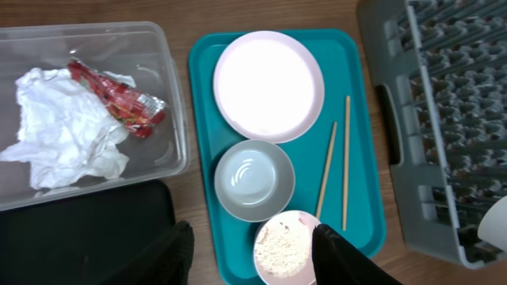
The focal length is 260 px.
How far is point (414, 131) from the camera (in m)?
0.436
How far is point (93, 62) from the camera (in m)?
0.355
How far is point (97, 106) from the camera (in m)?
0.352
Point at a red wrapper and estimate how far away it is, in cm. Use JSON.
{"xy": [132, 106], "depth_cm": 36.5}
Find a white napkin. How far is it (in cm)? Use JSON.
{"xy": [71, 134], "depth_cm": 34.5}
